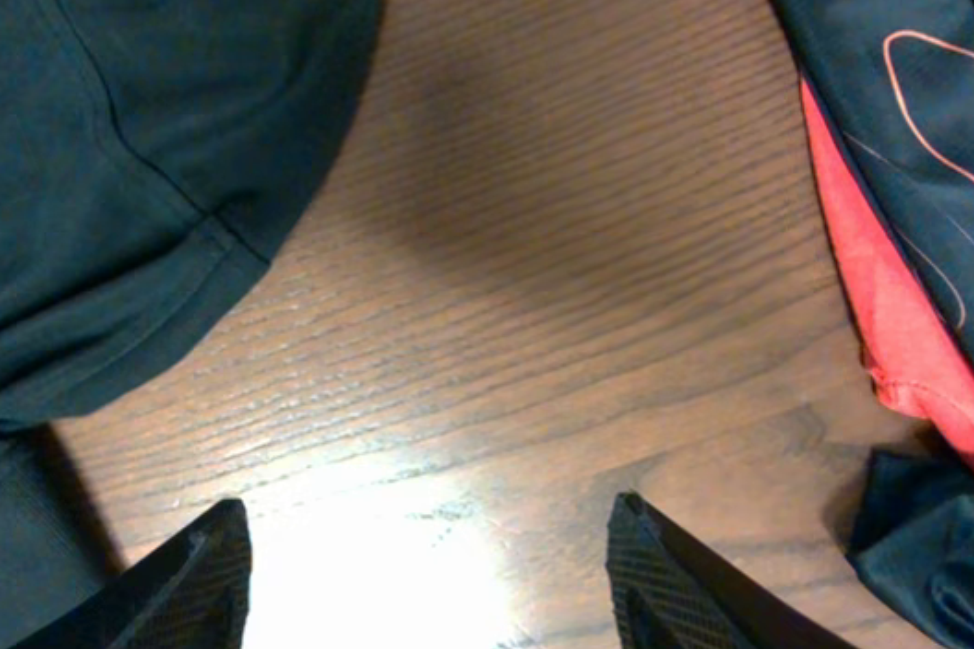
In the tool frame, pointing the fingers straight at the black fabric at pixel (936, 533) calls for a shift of 16.9 cm right and 7.3 cm down.
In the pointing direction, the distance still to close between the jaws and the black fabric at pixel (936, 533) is 8.0 cm.
